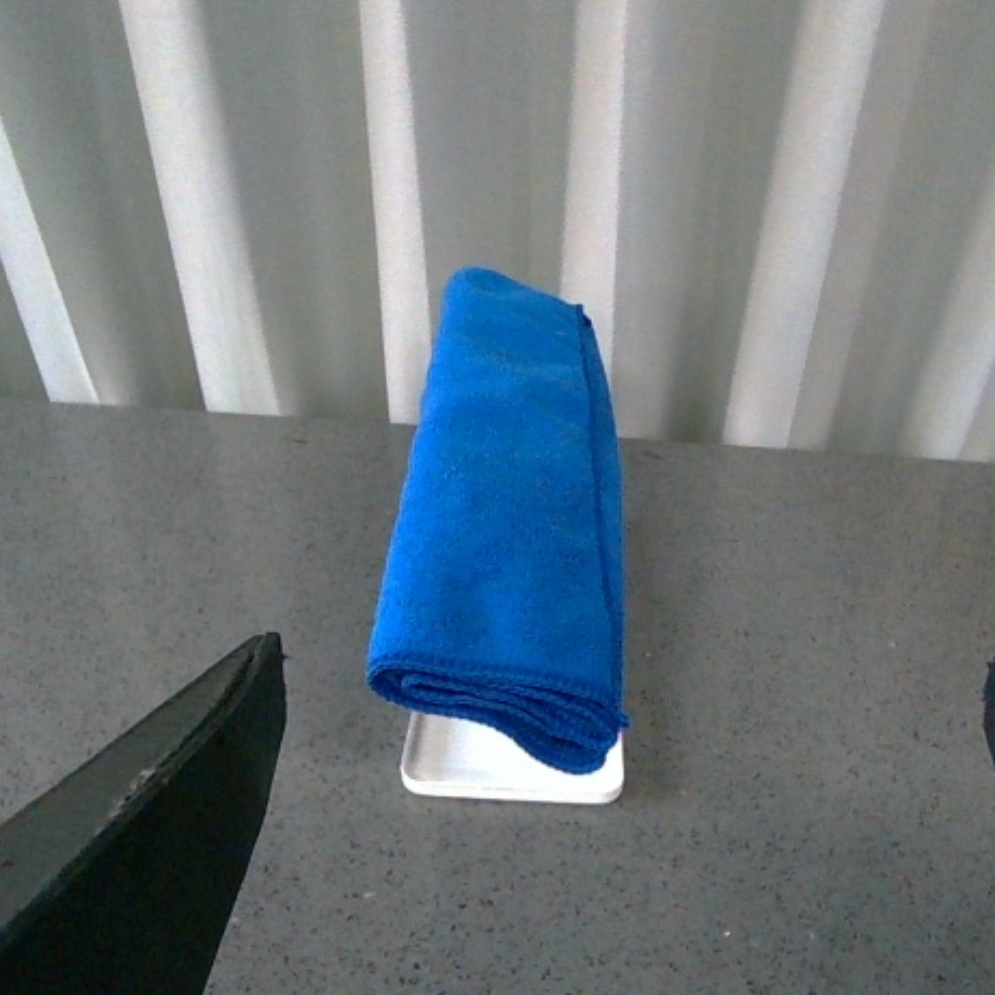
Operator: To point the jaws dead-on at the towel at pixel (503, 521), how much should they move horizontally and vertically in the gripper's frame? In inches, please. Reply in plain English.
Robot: The in-plane displacement from the gripper axis to the towel at pixel (503, 521) amounts to 1.1 inches to the left and 4.6 inches down.
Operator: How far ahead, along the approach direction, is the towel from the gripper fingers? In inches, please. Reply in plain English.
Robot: Counting only the direction the gripper points, the towel is ahead of the jaw tips by 8.7 inches.
